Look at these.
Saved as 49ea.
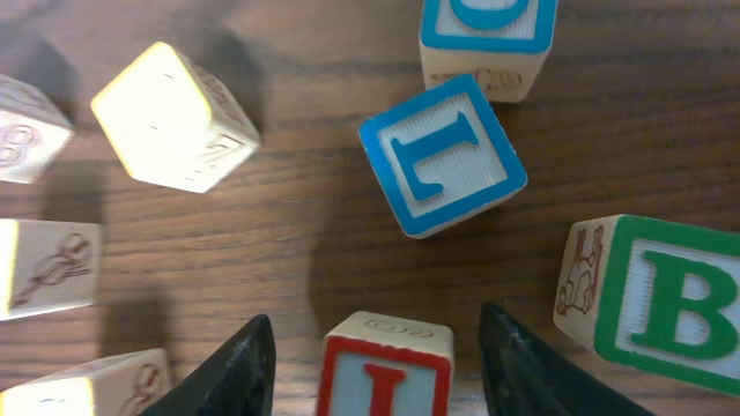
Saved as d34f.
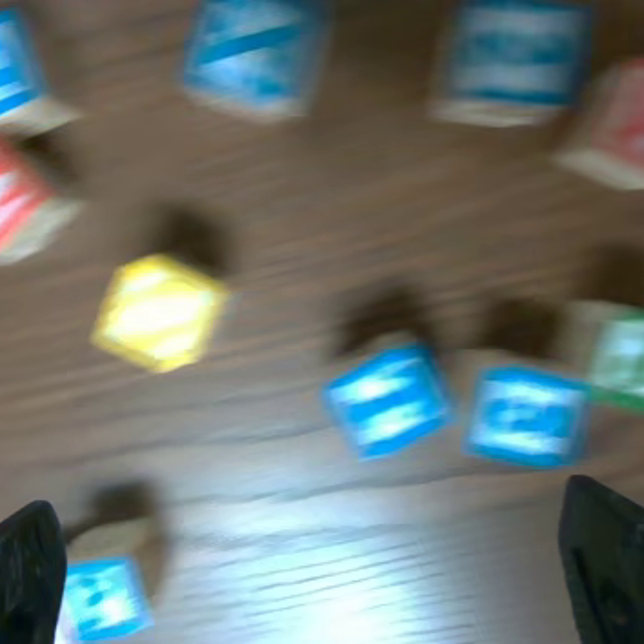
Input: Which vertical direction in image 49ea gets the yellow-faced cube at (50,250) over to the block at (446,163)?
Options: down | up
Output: up
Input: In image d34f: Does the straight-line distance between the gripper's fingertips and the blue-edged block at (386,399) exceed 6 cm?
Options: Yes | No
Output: Yes
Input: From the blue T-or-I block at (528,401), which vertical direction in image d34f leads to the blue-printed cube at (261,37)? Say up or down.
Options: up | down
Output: up
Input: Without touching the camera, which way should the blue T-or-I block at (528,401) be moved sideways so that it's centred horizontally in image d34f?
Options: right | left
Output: left
